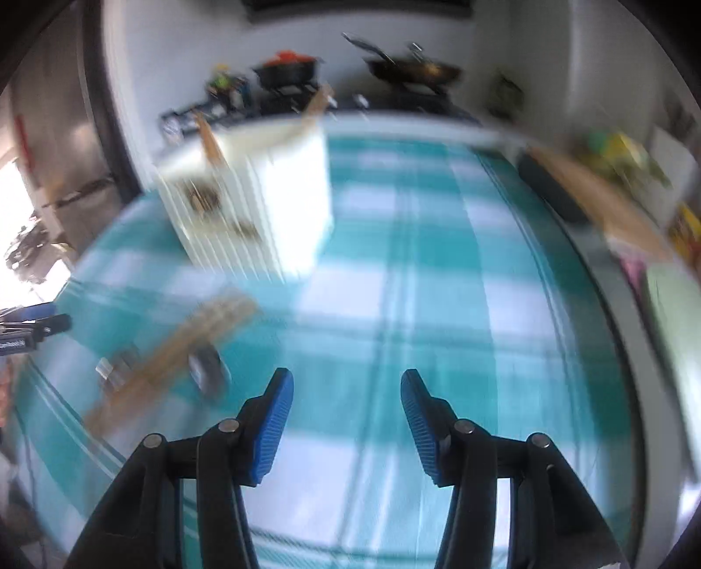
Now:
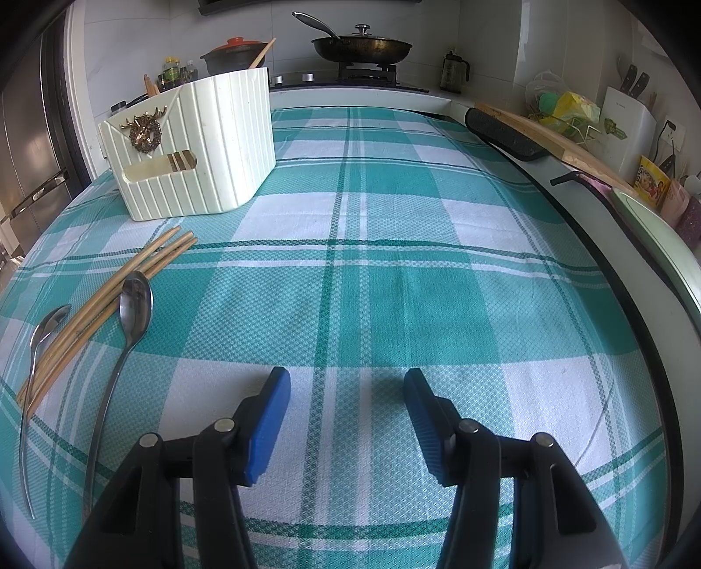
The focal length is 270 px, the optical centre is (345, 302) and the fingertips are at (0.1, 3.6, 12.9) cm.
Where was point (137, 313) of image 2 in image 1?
[211, 379]
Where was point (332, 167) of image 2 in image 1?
[385, 232]
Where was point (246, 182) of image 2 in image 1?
[306, 253]
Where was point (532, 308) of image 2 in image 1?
[538, 405]
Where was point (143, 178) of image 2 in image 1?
[203, 236]
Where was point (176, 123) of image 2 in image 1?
[236, 198]
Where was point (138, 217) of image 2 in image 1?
[196, 261]
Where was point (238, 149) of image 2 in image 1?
[297, 224]
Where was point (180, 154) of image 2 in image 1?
[240, 223]
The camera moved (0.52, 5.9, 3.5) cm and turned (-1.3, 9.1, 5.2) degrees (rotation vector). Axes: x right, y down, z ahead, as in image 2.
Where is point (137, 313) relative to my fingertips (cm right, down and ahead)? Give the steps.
Match in image 1: (211, 379)
Lens distortion: too large to triangulate
Depth by eye ≈ 13.0 cm
Right of the camera ≈ -12.9 cm
Down from the camera ≈ 0.7 cm
Offset = (right, down, depth) − fingertips = (-12.9, 0.7, 13.0) − (0.1, 3.6, 12.9) = (-13.0, -2.9, 0.1) cm
Between the fingers? no
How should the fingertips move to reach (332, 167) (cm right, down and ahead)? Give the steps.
Match in image 1: (385, 232)
Lens distortion: too large to triangulate
Depth by eye ≈ 27.2 cm
Right of the camera ≈ -1.5 cm
Down from the camera ≈ -14.9 cm
Offset = (right, down, depth) − fingertips = (-1.5, -14.9, 27.2) − (0.1, 3.6, 12.9) = (-1.6, -18.5, 14.3) cm
Between the fingers? no
